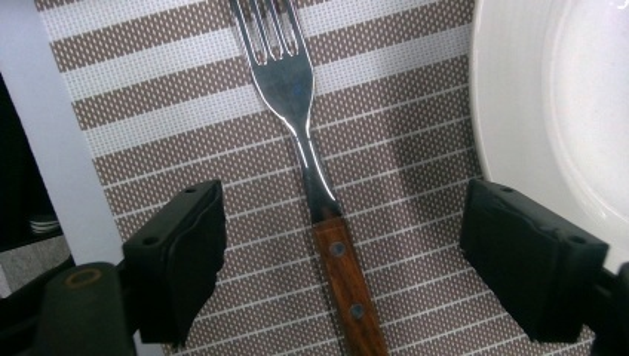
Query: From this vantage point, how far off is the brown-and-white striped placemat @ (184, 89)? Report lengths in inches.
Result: 4.9 inches
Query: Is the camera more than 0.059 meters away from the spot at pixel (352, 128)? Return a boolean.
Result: true
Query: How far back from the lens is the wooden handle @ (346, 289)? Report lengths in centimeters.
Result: 13.1 centimeters
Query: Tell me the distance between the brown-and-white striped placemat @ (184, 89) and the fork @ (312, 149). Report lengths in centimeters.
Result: 5.5 centimeters
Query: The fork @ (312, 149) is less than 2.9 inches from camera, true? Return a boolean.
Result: false
